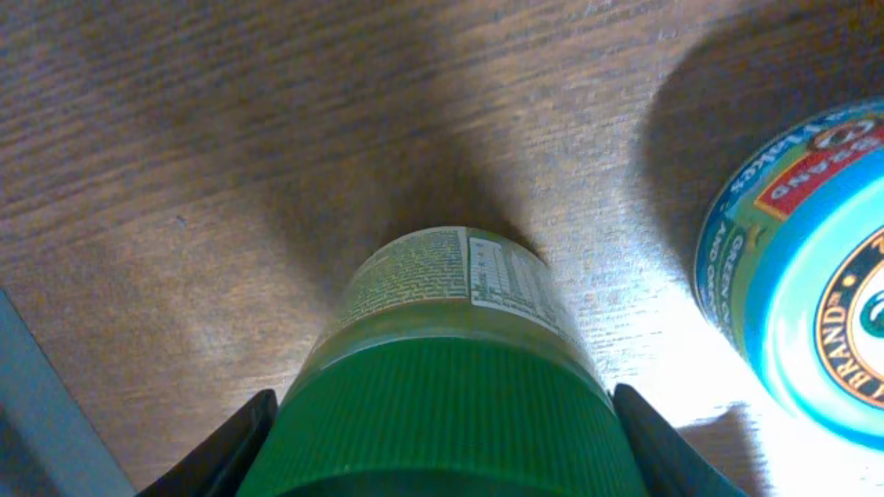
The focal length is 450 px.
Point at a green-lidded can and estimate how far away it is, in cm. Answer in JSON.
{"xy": [446, 402], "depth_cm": 6.0}
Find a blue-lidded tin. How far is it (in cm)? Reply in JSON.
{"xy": [790, 249], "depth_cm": 8.5}
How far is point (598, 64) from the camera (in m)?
0.108
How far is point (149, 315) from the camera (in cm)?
15.8
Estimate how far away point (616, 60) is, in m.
0.107
